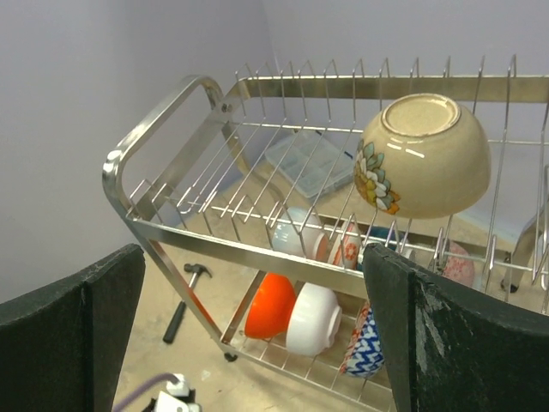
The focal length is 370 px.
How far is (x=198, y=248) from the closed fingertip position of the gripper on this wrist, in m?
0.194

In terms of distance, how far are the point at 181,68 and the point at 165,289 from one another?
45.7 centimetres

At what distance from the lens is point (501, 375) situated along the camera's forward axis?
68mm

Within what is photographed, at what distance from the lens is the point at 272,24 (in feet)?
2.729

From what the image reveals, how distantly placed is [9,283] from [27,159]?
0.267m

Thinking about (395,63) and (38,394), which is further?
(395,63)

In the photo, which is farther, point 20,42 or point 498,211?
point 498,211

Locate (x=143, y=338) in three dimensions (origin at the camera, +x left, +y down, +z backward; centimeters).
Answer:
(24.8, 25.1, -68.7)

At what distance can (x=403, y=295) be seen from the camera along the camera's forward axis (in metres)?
0.111

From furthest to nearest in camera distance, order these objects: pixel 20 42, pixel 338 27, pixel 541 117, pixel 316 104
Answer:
pixel 316 104
pixel 338 27
pixel 20 42
pixel 541 117

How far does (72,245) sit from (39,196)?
0.133 metres

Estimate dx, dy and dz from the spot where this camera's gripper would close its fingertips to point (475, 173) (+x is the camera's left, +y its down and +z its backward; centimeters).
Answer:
(-16.4, -4.3, -14.6)

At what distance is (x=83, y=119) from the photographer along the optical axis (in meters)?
0.683

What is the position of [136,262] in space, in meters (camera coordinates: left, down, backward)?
(0.052, 0.021, -0.137)

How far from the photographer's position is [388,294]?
125 mm

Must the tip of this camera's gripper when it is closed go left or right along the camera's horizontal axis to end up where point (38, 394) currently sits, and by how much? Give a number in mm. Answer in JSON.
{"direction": "left", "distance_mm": 41}

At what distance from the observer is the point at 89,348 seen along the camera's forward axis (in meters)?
0.098

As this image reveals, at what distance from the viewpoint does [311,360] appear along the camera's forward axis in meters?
0.586

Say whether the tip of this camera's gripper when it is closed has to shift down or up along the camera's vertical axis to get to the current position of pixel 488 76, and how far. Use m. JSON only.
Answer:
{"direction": "up", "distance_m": 0.142}

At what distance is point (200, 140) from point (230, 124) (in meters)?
0.061

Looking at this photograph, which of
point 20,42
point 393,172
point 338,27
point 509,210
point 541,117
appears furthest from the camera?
point 338,27

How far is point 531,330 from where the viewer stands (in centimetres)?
6.5

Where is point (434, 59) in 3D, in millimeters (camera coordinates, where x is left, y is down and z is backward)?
(-246, -226, -588)

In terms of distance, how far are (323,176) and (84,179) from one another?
49.7cm

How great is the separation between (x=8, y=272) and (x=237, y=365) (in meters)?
0.496

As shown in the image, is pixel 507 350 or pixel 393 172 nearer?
pixel 507 350

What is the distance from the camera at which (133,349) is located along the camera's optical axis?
0.675 metres
